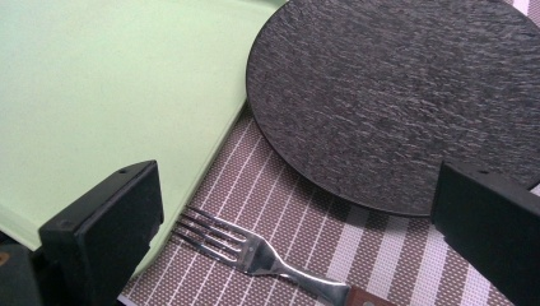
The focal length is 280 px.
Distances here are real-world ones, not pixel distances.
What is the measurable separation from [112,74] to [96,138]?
65 mm

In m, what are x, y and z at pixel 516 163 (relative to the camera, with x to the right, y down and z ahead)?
(0.149, 0.007, 0.166)

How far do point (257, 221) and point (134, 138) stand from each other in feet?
0.379

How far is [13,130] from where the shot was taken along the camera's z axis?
0.225m

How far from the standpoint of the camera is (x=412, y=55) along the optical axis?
210 millimetres

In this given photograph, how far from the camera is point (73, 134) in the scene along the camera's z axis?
0.218 m

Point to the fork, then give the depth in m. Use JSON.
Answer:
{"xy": [255, 249], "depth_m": 0.170}

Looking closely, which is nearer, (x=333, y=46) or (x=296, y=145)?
(x=296, y=145)

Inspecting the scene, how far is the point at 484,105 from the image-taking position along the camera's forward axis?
0.188 metres

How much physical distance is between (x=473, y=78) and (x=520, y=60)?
3.3cm

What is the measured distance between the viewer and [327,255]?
0.541 ft

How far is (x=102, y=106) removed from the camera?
0.228 m

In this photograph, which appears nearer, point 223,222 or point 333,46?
point 223,222

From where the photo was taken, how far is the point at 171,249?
174 mm

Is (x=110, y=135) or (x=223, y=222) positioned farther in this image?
(x=110, y=135)

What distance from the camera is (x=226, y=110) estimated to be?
0.215 m

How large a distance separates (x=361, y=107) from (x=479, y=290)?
0.414 ft

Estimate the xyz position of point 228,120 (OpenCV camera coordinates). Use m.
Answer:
(-0.031, -0.024, 0.210)

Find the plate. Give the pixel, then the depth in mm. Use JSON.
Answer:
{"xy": [395, 101], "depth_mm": 196}
